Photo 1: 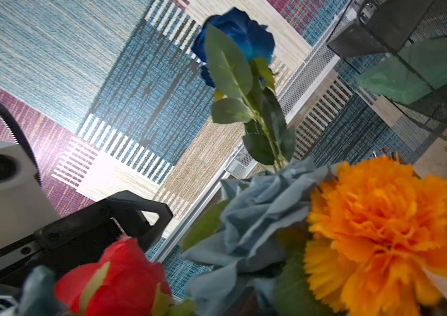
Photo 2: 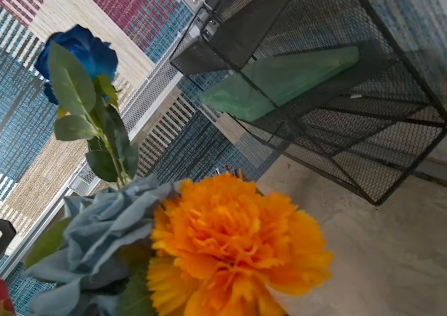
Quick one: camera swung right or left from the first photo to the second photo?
Right
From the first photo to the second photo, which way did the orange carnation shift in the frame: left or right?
Left
